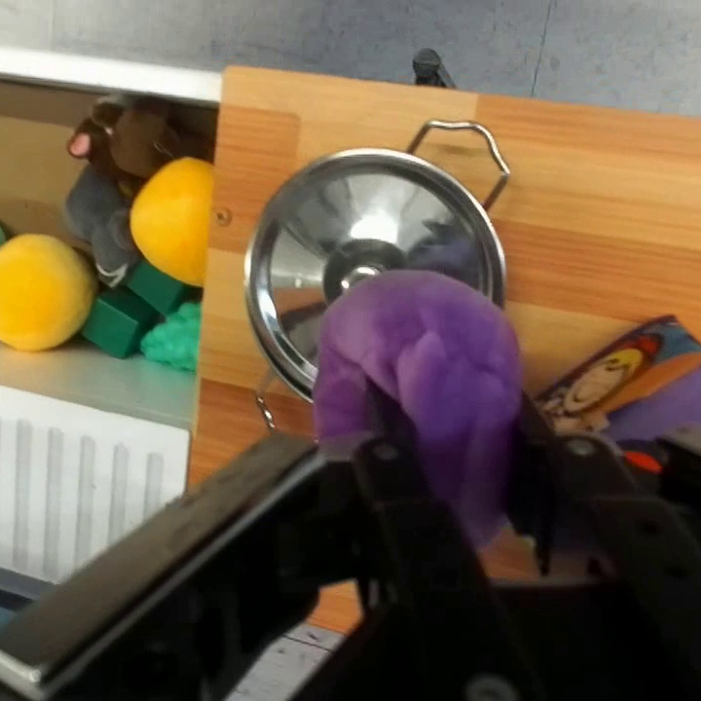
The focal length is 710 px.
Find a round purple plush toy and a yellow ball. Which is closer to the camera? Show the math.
Round purple plush toy: pixel (416, 337), depth ≈ 14.5 cm
Yellow ball: pixel (39, 285), depth ≈ 42.4 cm
Compare the depths: 14.5 < 42.4
Closer: round purple plush toy
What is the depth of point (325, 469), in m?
0.121
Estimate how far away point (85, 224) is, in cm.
43.5
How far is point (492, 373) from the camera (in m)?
0.142
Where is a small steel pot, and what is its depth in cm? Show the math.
Pixel: (372, 212)
Endpoints: (248, 312), (505, 185)
Apparent size = √((505 − 248)² + (312 − 185)²) = 287 px
True size ≈ 11.3 cm
Distance from the camera = focal length × true size ÷ apparent size = 710 × 11.3 ÷ 287 = 28.0 cm
